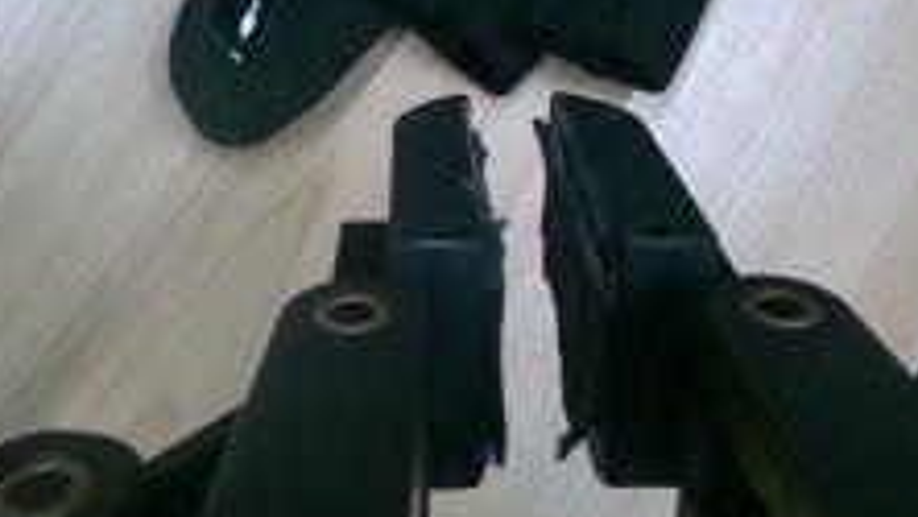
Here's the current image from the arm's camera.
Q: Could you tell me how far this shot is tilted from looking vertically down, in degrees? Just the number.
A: 10
